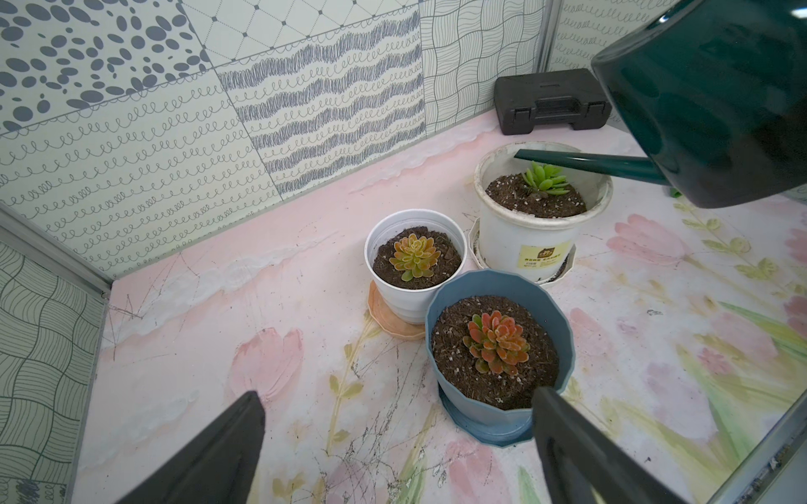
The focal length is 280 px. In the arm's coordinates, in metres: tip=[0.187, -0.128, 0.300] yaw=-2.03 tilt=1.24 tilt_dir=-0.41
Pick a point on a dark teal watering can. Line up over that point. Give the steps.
Dark teal watering can: at (704, 77)
Where the gripper would land: (439, 494)
Error right in the picture ≈ 0.224 m
Error up in the picture ≈ 0.192 m
Picture right, in the arm's axes = (cos(yaw), sin(yaw)) = (cos(-2.03), sin(-2.03)) = (-0.443, -0.896)
Picture up, in the arm's axes = (-sin(yaw), cos(yaw)) = (0.896, -0.443)
Move = error right * picture right + error up * picture up = 0.224 * (-0.443, -0.896) + 0.192 * (0.896, -0.443) = (0.073, -0.286) m
Target = tip + move = (0.187, -0.128) + (0.073, -0.286) = (0.260, -0.414) m
Length of the move = sqrt(0.073^2 + (-0.286)^2) = 0.295 m
Already lined up (within 0.02 m)? 0.295 >= 0.02, so no
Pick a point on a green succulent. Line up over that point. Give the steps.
Green succulent: at (544, 179)
Where the gripper would land: (439, 494)
Error right in the picture ≈ 0.184 m
Error up in the picture ≈ 0.306 m
Picture right, in the arm's axes = (cos(yaw), sin(yaw)) = (cos(-2.03), sin(-2.03)) = (-0.443, -0.896)
Picture up, in the arm's axes = (-sin(yaw), cos(yaw)) = (0.896, -0.443)
Move = error right * picture right + error up * picture up = 0.184 * (-0.443, -0.896) + 0.306 * (0.896, -0.443) = (0.193, -0.300) m
Target = tip + move = (0.187, -0.128) + (0.193, -0.300) = (0.380, -0.428) m
Length of the move = sqrt(0.193^2 + (-0.300)^2) = 0.357 m
Already lined up (within 0.02 m)? 0.357 >= 0.02, so no
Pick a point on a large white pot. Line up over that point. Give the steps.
Large white pot: at (525, 244)
Where the gripper would land: (439, 494)
Error right in the picture ≈ 0.141 m
Error up in the picture ≈ 0.228 m
Picture right, in the arm's axes = (cos(yaw), sin(yaw)) = (cos(-2.03), sin(-2.03)) = (-0.443, -0.896)
Picture up, in the arm's axes = (-sin(yaw), cos(yaw)) = (0.896, -0.443)
Move = error right * picture right + error up * picture up = 0.141 * (-0.443, -0.896) + 0.228 * (0.896, -0.443) = (0.142, -0.227) m
Target = tip + move = (0.187, -0.128) + (0.142, -0.227) = (0.329, -0.355) m
Length of the move = sqrt(0.142^2 + (-0.227)^2) = 0.268 m
Already lined up (within 0.02 m)? 0.268 >= 0.02, so no
